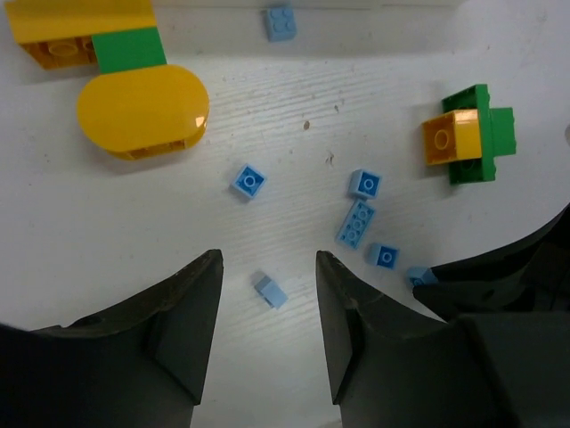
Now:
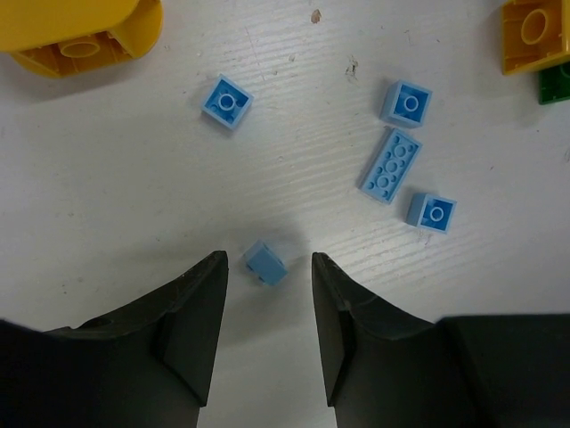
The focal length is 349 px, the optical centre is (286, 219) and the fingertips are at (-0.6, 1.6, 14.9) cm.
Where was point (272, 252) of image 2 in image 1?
[276, 283]
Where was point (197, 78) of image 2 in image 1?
[227, 162]
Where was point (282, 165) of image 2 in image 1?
[283, 223]
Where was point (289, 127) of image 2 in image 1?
[289, 197]
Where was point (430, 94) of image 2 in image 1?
[381, 178]
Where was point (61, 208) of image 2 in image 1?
[125, 250]
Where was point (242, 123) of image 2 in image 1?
[258, 194]
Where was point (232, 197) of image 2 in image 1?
[248, 244]
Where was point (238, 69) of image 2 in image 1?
[255, 157]
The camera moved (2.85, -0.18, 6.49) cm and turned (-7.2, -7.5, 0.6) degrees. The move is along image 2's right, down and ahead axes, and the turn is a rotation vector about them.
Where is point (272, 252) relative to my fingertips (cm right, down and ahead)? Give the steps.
Match in image 1: (276, 283)
Lens distortion: small
With the camera's turn undone = (276, 283) rotated by (7.2, 7.5, -0.6) degrees = (322, 238)
Shift in x = 322 - 272 = 50 px
Pixels from centre = 322 - 286 = 36 px
Depth = (focal length * move right - pixels from centre * move ahead) / shift = (349 * 2.85 - 36 * 6.49) / 50 = (994.65 - 233.64) / 50 = 761.01 / 50 = 15.2 cm
Right of the camera = (x - centre x) * depth / focal length = (272 - 286) * 15.2 / 349 = -0.6 cm
Down from the camera = (y - centre y) * depth / focal length = (252 - 219) * 15.2 / 349 = 1.4 cm
From the fingertips = (right, down, depth) - fingertips = (-0.6, 1.4, 15.2) - (-0.6, 1.6, 14.9) = (0.0, -0.2, 0.3) cm
Between the fingers? yes
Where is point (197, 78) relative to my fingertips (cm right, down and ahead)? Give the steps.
Match in image 1: (227, 162)
Lens distortion: small
With the camera's turn undone = (227, 162) rotated by (7.2, 7.5, -0.6) degrees = (271, 117)
Shift in x = 271 - 197 = 74 px
Pixels from centre = 271 - 286 = -15 px
Depth = (focal length * move right - pixels from centre * move ahead) / shift = (349 * 2.85 - (-15) * 6.49) / 74 = (994.65 - (-97.35)) / 74 = 1092 / 74 = 14.8 cm
Right of the camera = (x - centre x) * depth / focal length = (197 - 286) * 14.8 / 349 = -3.8 cm
Down from the camera = (y - centre y) * depth / focal length = (78 - 219) * 14.8 / 349 = -6.0 cm
From the fingertips = (right, down, depth) - fingertips = (-3.8, -6.0, 14.8) - (-0.6, 1.6, 14.9) = (-3.2, -7.6, -0.1) cm
Between the fingers? no
